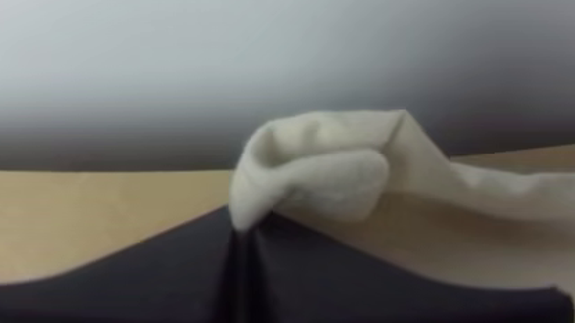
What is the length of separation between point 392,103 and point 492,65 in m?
0.078

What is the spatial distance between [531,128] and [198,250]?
1.187ft

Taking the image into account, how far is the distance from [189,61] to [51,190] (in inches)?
5.24

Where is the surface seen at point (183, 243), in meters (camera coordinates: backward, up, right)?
(-0.077, -0.014, -0.017)

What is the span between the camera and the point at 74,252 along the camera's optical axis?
161 millimetres

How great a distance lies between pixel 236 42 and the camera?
0.278 m

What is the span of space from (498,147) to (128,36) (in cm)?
29.7

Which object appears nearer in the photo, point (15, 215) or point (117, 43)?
point (15, 215)

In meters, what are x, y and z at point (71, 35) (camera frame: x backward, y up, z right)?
(-0.261, 0.074, -0.131)

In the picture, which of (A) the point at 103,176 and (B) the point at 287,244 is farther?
(A) the point at 103,176

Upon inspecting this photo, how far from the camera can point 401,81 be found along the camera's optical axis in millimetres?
311

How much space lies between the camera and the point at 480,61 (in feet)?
1.006

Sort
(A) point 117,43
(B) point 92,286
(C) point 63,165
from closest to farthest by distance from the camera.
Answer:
(B) point 92,286 → (A) point 117,43 → (C) point 63,165

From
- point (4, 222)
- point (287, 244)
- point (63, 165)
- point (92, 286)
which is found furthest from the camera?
point (63, 165)

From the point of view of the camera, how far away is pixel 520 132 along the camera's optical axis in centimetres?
36.2

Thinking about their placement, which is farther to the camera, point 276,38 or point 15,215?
point 276,38

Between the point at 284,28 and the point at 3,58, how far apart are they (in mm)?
184

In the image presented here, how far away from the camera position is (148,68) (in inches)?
11.18

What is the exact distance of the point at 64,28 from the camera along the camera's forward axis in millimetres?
258

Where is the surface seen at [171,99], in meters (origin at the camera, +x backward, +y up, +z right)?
(-0.301, 0.040, -0.075)

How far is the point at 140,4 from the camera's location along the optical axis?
0.254 m

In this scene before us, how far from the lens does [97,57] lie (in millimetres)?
274

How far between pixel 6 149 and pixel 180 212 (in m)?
0.215
